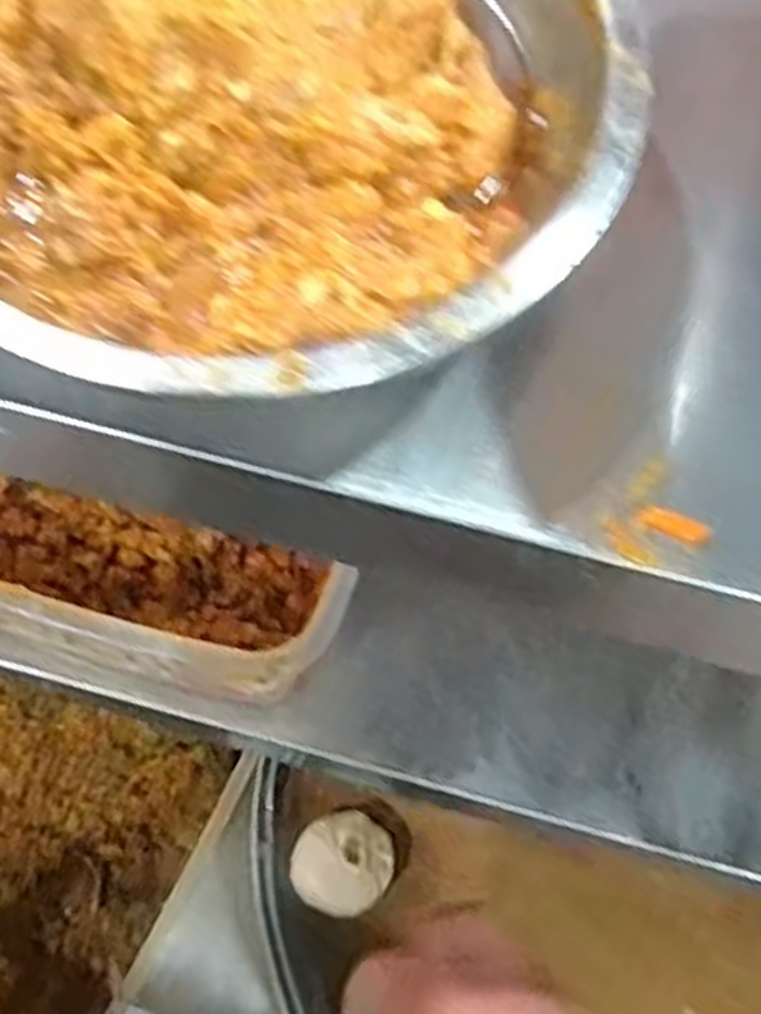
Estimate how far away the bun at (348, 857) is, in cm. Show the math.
Edges: (341, 810), (341, 919)
Real span ≈ 6.6 cm
Span in pixels = 919 - 810 = 109 px
Focal length ≈ 1090 px
Distance = focal length × real span / span in pixels = 1090 × 6.6 / 109 = 66.0 cm
